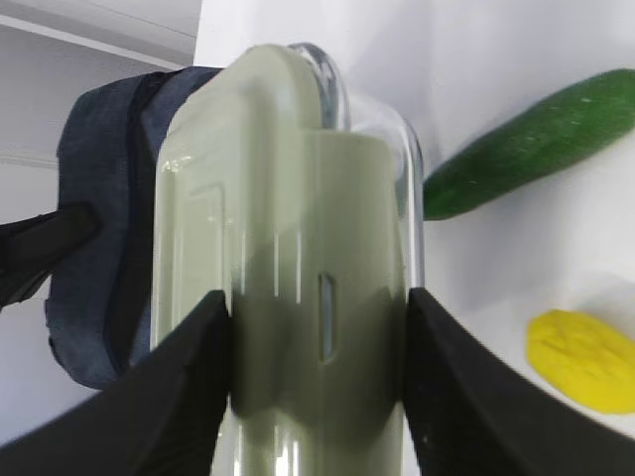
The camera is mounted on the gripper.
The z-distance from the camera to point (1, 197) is 48.6in.
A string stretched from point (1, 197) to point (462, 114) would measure 49.1in.
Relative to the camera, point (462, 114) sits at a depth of 15.1in.
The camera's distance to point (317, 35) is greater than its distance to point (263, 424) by 17.1in.
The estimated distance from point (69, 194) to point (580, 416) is 13.4in.
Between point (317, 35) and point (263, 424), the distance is 19.8in.
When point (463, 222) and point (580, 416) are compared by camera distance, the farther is point (463, 222).
